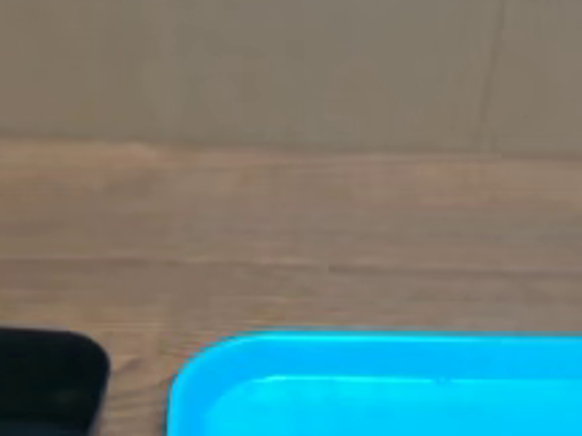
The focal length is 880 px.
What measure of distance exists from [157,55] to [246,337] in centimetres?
27.6

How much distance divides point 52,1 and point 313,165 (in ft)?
0.670

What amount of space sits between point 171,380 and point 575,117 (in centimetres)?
37.9

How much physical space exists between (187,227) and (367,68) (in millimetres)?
184

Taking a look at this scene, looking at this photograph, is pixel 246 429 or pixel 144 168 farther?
pixel 144 168

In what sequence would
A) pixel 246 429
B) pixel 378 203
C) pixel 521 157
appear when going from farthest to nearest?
pixel 521 157, pixel 378 203, pixel 246 429

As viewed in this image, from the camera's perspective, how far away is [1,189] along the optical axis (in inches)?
21.04

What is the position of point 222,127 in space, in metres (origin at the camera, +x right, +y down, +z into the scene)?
(-0.049, -0.063, 0.619)

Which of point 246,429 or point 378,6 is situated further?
point 378,6

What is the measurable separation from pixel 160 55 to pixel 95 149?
78 millimetres

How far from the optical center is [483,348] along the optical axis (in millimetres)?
396

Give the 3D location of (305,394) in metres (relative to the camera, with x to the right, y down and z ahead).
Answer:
(0.006, 0.076, 0.377)

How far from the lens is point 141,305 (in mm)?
432

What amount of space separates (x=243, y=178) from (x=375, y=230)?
102 millimetres

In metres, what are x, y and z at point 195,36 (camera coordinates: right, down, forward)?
(-0.065, -0.121, 0.590)

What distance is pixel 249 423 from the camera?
357mm

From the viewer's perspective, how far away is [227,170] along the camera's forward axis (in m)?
0.578

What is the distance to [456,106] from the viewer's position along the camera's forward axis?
62.0 cm

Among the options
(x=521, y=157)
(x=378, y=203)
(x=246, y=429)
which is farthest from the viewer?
(x=521, y=157)

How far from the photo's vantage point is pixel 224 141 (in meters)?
0.623

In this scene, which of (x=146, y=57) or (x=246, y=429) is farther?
(x=146, y=57)

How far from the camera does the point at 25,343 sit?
1.097ft

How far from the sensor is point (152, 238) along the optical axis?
49.4 cm
